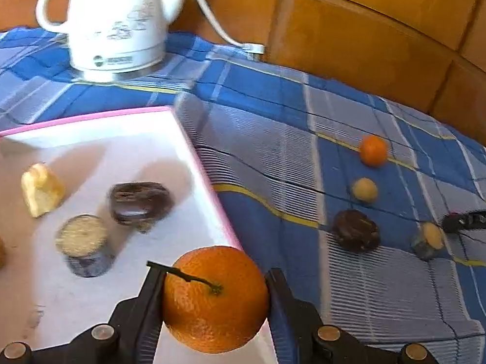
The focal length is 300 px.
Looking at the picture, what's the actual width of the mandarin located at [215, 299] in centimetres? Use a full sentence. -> The width across the mandarin located at [215, 299] works out to 3.6 cm.
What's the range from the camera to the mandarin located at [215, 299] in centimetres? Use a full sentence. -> The mandarin located at [215, 299] has a depth from the camera of 9.2 cm.
